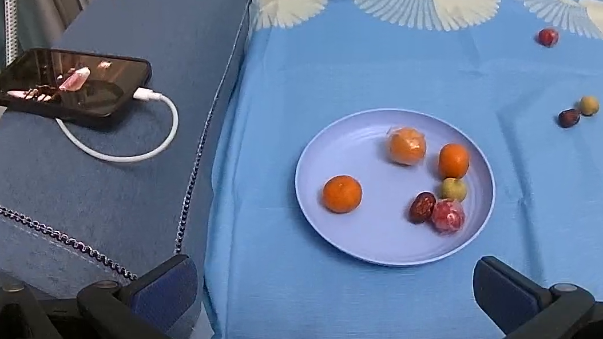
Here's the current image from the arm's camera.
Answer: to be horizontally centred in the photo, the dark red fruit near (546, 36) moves left.
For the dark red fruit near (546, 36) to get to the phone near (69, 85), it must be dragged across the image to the left.
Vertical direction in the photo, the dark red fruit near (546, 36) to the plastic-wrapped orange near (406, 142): down.
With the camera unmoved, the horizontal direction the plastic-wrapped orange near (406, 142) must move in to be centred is left.
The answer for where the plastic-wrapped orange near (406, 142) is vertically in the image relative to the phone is down.
